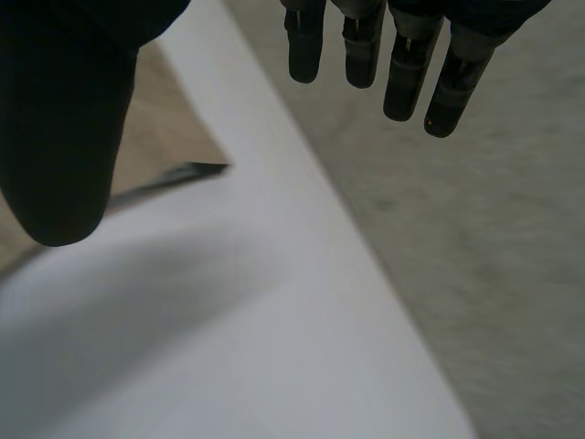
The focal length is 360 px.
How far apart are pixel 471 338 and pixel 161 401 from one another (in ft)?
1.72

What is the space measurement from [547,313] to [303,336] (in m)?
0.39

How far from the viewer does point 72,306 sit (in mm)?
339

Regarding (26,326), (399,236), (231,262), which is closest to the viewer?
(26,326)

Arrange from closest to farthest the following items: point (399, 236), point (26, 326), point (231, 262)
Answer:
1. point (26, 326)
2. point (231, 262)
3. point (399, 236)

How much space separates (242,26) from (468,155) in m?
0.54

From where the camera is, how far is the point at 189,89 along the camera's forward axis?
0.56 m

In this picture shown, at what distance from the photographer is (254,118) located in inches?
25.21

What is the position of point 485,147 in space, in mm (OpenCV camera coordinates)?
(318, -111, 578)

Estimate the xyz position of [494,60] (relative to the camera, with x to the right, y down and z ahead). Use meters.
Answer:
(0.320, -0.243, 0.556)

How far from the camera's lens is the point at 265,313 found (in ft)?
1.56

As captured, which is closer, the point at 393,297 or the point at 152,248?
the point at 152,248

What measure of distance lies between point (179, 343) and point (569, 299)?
22.49 inches

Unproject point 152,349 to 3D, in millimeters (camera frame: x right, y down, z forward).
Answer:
(-141, 137, 369)

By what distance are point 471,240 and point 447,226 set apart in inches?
1.72

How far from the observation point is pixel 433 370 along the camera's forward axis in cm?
64.9

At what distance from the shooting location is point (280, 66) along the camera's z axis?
74.7 centimetres

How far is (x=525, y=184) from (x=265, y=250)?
1.363ft

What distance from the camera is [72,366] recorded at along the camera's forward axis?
321 millimetres

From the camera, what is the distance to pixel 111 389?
333 millimetres

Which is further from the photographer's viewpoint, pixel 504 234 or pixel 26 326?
pixel 504 234

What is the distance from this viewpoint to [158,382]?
36.0cm

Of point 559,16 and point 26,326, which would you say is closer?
point 26,326
